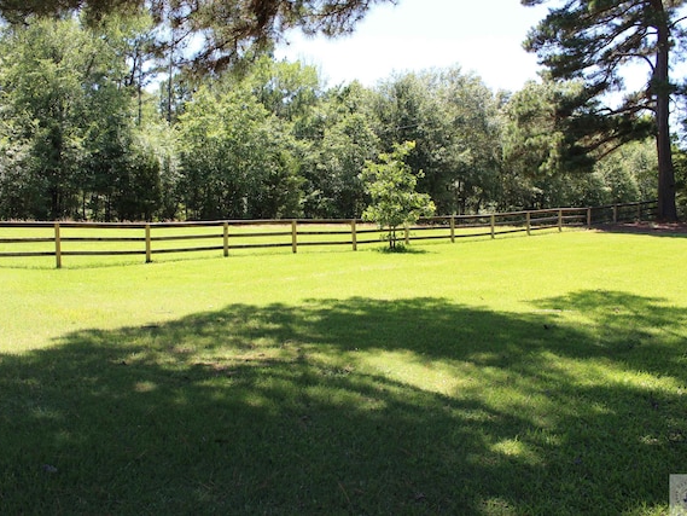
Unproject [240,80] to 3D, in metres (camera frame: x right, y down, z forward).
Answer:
(-1.47, -2.55, 7.64)

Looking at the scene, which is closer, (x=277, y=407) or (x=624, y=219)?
(x=277, y=407)

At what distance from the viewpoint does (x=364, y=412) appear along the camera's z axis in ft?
11.8

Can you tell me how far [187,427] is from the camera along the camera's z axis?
3288 millimetres

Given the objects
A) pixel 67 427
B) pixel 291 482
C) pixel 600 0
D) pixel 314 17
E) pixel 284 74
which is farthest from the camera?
pixel 284 74

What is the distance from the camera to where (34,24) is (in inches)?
236

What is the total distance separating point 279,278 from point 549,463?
323 inches

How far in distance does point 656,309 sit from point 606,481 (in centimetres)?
512

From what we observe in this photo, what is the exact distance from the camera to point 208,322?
21.0 ft

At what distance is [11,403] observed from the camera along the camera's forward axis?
360 centimetres

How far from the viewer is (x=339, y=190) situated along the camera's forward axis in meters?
39.0

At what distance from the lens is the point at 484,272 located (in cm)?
1125

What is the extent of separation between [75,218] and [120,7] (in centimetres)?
2933

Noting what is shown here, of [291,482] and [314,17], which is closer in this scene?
[291,482]

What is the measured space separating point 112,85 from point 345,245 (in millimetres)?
22212

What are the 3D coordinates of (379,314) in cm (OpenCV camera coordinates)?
(46, 73, 689)

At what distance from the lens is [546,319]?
654 cm

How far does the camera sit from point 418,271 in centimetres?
1170

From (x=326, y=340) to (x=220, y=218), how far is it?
3206 centimetres

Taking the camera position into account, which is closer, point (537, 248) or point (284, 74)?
point (537, 248)

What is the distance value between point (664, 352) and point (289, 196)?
111 ft

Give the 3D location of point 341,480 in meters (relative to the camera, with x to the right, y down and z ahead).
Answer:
(-0.01, 1.14, 2.75)

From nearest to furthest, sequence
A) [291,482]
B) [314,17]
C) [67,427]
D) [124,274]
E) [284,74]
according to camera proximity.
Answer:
[291,482] → [67,427] → [314,17] → [124,274] → [284,74]
